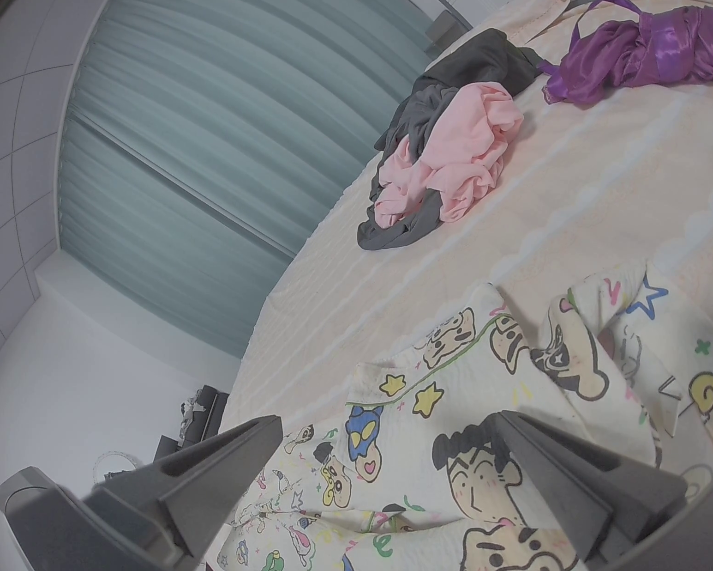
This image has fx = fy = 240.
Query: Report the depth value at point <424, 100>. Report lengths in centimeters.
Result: 27.4
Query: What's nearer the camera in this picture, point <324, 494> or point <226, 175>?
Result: point <324, 494>
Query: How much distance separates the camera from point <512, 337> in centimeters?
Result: 11.0
